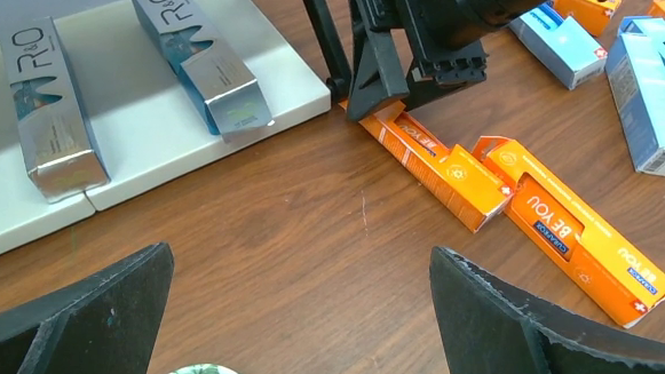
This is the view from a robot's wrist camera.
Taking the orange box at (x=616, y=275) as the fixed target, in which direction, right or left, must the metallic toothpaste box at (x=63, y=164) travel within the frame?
Right.
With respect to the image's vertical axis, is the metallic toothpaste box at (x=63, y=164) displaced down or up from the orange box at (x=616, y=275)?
Up.
